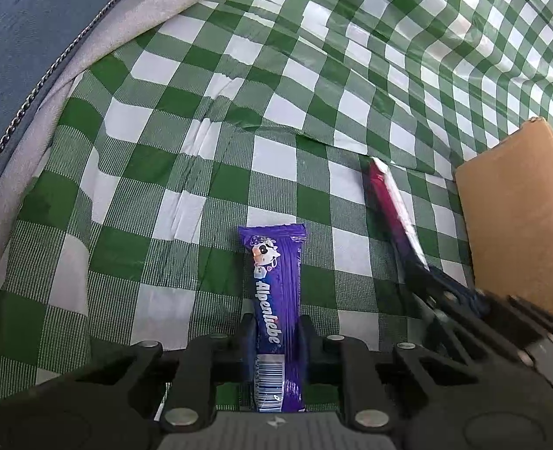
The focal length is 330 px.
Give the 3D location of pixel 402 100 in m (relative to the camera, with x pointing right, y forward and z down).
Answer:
(0.151, 0.351, -0.151)

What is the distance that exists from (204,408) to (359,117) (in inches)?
11.50

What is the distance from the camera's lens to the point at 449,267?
26.8 centimetres

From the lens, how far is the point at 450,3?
1.061 ft

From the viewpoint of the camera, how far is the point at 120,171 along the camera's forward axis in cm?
17.5

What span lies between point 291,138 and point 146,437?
8.85 inches

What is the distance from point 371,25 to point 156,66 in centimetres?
31.0

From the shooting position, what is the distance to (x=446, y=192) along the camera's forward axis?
0.315m

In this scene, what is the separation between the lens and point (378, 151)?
11.25 inches

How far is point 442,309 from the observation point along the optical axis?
0.492 ft

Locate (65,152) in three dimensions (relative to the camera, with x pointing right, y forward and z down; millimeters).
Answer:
(-104, 134, -37)

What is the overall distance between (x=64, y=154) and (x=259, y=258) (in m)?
0.114

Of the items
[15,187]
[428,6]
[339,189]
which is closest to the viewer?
[15,187]

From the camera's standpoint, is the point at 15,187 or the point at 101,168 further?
the point at 101,168

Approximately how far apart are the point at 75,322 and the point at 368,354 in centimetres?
11.3

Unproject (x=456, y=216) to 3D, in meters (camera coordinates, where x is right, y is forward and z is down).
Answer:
(0.190, 0.306, -0.011)

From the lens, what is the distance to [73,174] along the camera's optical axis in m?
0.134

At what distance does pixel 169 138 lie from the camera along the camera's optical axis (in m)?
0.197

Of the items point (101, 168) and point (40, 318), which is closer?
point (40, 318)

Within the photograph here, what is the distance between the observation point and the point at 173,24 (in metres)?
0.237

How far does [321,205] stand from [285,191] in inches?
1.12

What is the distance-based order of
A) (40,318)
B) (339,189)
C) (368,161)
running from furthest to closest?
1. (368,161)
2. (339,189)
3. (40,318)
